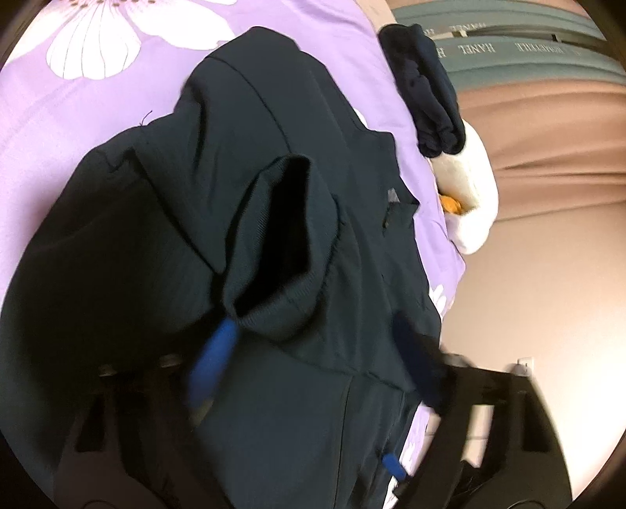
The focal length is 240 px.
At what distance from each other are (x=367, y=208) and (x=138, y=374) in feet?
0.883

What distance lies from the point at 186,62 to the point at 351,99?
0.936 ft

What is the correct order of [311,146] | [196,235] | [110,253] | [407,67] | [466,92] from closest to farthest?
[110,253], [196,235], [311,146], [407,67], [466,92]

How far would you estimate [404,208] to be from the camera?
392 millimetres

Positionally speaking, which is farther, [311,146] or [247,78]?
[311,146]

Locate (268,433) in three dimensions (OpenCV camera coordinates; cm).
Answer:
(-2.8, 11.8, 11.9)

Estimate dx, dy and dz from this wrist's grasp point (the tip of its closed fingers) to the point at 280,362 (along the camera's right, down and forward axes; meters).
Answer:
(-0.021, 0.037, 0.011)

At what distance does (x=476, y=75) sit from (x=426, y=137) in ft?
2.635

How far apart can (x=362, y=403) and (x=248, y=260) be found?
21.3 cm

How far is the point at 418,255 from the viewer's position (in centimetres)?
45.3

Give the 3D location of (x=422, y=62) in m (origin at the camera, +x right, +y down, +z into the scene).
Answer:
(0.218, -0.374, 0.335)

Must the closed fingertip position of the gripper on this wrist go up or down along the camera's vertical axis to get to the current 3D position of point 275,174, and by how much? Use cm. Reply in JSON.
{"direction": "up", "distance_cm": 7.7}

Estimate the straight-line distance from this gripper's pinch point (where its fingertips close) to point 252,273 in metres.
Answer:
0.039

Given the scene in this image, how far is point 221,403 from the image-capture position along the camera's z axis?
10.0 cm

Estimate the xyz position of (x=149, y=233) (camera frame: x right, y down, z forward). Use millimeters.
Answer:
(-70, -7, 86)

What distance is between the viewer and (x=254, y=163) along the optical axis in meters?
0.120

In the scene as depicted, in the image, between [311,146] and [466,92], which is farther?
[466,92]

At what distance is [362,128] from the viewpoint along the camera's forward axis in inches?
11.78

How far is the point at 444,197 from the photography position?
2.076ft

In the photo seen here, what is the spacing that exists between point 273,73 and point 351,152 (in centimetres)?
14.3

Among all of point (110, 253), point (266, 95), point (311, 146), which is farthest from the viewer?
point (311, 146)

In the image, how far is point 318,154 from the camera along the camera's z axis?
0.569 ft

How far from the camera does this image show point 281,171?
133 millimetres

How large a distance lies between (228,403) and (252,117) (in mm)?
155

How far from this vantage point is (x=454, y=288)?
2.590 ft

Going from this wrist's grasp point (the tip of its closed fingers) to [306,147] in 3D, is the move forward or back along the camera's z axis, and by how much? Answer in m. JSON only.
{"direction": "forward", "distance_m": 0.028}

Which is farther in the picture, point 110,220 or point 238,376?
point 238,376
